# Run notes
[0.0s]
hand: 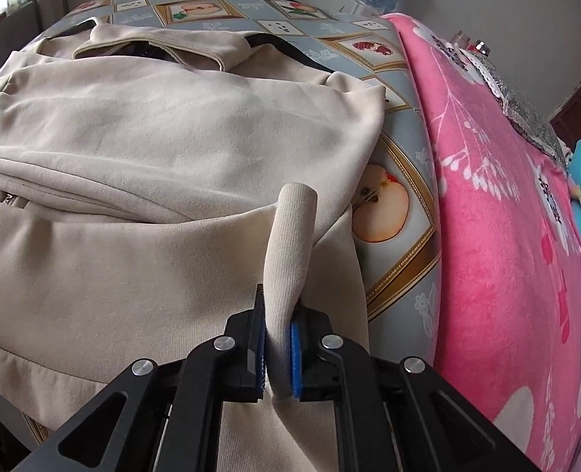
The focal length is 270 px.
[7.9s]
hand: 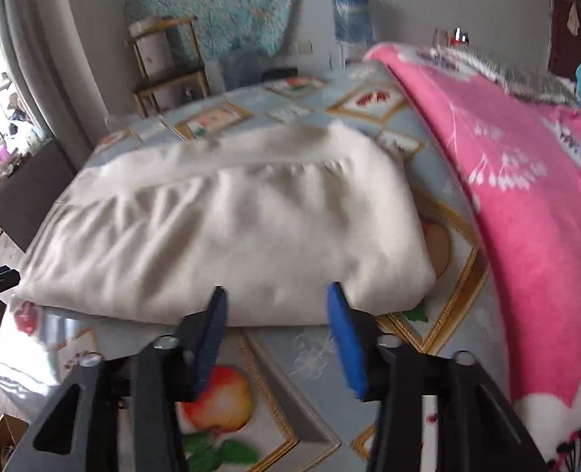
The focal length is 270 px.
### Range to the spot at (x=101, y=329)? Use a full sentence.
Along the camera's viewing axis, the spot at (x=101, y=329) is 20.0 centimetres out.

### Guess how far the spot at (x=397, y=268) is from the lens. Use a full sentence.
The spot at (x=397, y=268) is at a depth of 16.9 centimetres.

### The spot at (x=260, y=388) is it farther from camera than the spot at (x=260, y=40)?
Nope.

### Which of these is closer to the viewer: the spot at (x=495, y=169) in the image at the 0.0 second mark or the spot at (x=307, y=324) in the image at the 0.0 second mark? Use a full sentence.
Of the spot at (x=495, y=169) in the image at the 0.0 second mark and the spot at (x=307, y=324) in the image at the 0.0 second mark, the shallower in depth is the spot at (x=307, y=324) in the image at the 0.0 second mark.

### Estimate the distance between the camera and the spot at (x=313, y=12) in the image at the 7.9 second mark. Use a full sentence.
The distance from the camera to the spot at (x=313, y=12) in the image at the 7.9 second mark is 132.8 centimetres.

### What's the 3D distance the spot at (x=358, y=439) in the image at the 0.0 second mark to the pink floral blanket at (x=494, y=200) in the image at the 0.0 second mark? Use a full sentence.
In the real scene, the spot at (x=358, y=439) in the image at the 0.0 second mark and the pink floral blanket at (x=494, y=200) in the image at the 0.0 second mark are separated by 28.6 centimetres, point to point.

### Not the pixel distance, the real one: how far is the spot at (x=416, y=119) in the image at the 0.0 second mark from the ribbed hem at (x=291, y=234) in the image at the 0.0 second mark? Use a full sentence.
Measured in 3D, the distance from the spot at (x=416, y=119) in the image at the 0.0 second mark to the ribbed hem at (x=291, y=234) in the image at the 0.0 second mark is 23.5 centimetres.

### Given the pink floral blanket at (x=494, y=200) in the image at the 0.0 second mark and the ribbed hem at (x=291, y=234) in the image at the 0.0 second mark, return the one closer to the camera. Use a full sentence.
Looking at the pink floral blanket at (x=494, y=200) in the image at the 0.0 second mark and the ribbed hem at (x=291, y=234) in the image at the 0.0 second mark, what sits nearer the lens is the ribbed hem.

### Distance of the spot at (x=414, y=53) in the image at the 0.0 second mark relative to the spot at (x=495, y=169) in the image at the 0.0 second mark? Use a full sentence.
A string stretched from the spot at (x=495, y=169) in the image at the 0.0 second mark to the spot at (x=414, y=53) in the image at the 0.0 second mark would measure 28.9 centimetres.

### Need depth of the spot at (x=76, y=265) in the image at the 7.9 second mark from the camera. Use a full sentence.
The z-distance from the camera to the spot at (x=76, y=265) in the image at the 7.9 second mark is 22.0 centimetres.

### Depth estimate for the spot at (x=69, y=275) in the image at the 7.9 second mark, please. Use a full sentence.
Measured from the camera, the spot at (x=69, y=275) in the image at the 7.9 second mark is 21.0 centimetres away.

